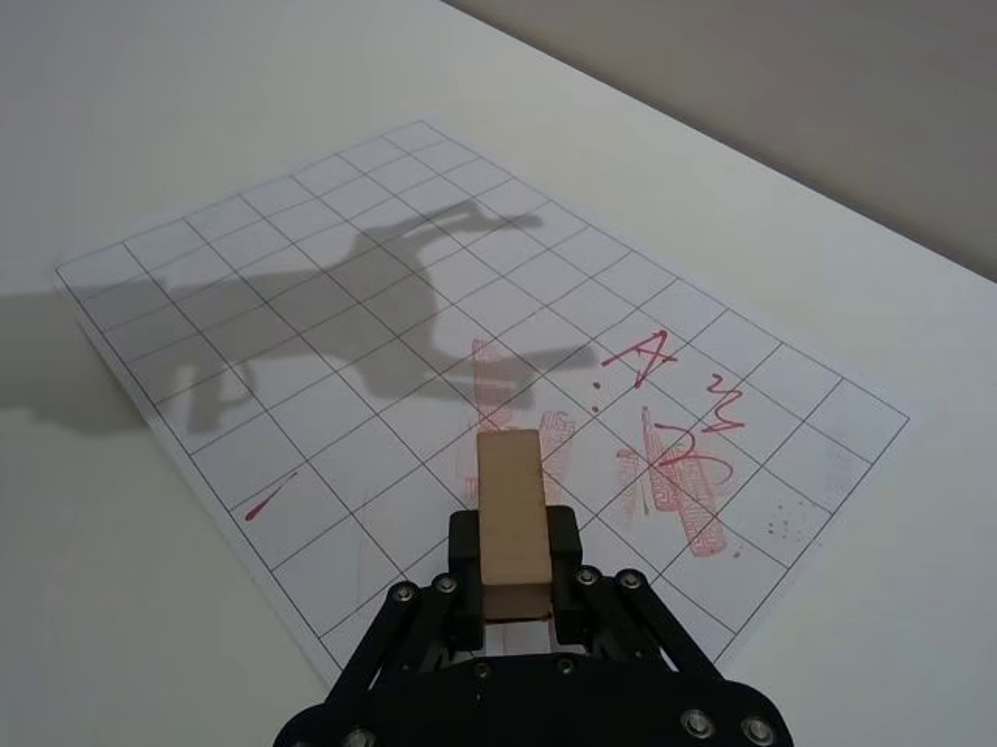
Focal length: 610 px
[INFO] more distant of the paper / the stamp: the paper
[INFO] the stamp grasp width: 18 millimeters
[INFO] approx. length of the stamp: 52 millimeters
